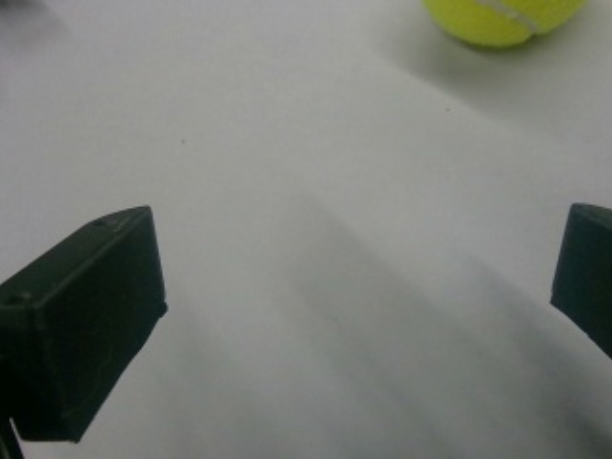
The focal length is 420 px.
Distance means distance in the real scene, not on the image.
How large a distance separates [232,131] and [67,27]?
169 mm

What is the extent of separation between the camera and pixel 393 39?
0.177 meters

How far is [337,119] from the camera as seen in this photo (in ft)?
0.546

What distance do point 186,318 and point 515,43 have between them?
0.495 feet

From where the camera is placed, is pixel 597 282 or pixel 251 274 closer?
pixel 597 282

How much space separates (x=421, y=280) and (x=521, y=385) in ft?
0.127

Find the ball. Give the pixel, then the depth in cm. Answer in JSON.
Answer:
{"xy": [502, 20], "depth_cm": 13.0}

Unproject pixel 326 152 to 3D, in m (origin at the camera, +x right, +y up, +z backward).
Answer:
(0.008, 0.030, -0.161)

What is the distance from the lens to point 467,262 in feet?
0.408

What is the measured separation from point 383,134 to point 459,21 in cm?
4.6

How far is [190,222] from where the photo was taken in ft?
0.545

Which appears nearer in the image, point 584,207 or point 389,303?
point 584,207

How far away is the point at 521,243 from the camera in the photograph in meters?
0.122

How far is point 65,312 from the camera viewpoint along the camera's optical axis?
0.205 ft

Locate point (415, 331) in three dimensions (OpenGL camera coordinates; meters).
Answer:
(0.032, -0.030, -0.120)

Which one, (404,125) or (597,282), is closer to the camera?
(597,282)

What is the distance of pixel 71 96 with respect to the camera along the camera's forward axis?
0.760ft

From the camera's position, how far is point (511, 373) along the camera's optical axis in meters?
0.107
